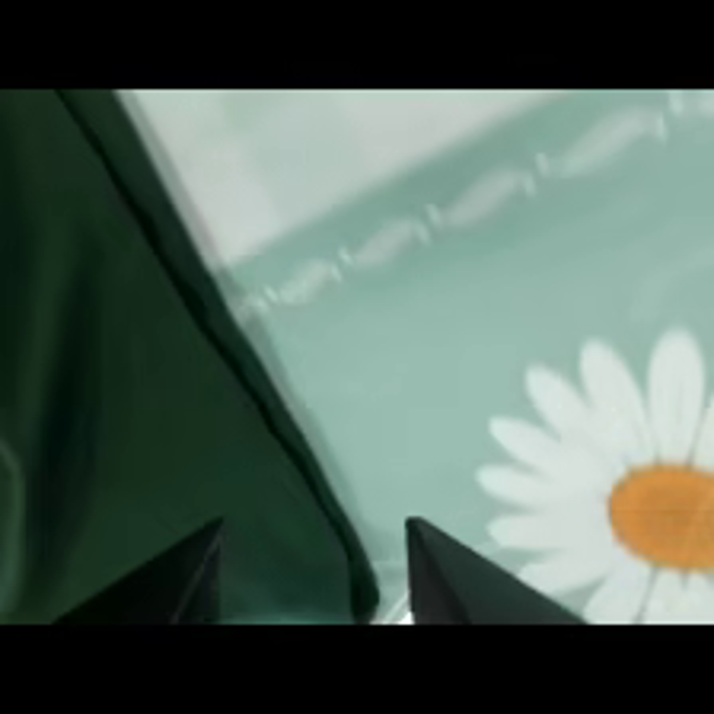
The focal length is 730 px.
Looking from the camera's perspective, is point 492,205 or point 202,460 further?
point 202,460

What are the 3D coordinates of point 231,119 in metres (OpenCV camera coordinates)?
(-0.027, -0.096, 0.252)

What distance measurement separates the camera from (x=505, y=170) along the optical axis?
0.212m

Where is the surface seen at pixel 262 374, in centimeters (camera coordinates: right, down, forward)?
(-1.9, -0.9, 29.0)

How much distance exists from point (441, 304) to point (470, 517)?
82 mm

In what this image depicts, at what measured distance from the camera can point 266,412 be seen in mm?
294

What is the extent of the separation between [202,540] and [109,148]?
17.5 centimetres

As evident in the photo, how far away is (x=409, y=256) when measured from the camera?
238mm

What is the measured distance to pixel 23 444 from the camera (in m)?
0.312

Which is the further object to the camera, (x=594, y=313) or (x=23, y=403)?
(x=23, y=403)

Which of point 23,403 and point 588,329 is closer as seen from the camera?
point 588,329

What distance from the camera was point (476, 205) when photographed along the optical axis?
0.221 metres

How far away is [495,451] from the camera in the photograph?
0.253 meters

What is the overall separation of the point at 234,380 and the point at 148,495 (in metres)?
0.066

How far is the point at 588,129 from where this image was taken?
0.647 feet

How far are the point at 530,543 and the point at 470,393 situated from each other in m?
0.059

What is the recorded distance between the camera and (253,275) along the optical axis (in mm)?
274

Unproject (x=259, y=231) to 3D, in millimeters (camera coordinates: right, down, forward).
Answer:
(-18, -60, 265)

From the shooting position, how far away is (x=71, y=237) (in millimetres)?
289

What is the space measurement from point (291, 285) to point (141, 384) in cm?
7.9

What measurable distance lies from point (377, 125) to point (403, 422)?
102 millimetres
